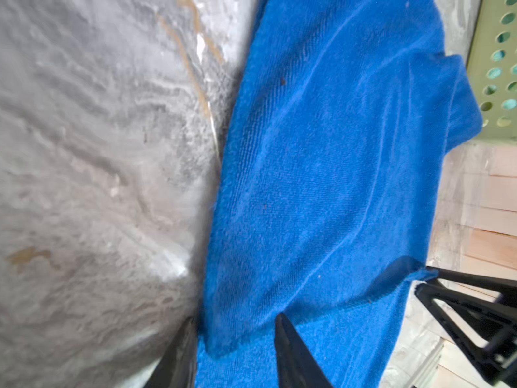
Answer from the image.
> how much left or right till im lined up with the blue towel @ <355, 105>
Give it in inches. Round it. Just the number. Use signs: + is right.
3
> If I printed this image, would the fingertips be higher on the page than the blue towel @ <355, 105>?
no
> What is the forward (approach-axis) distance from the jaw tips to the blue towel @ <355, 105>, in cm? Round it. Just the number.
7
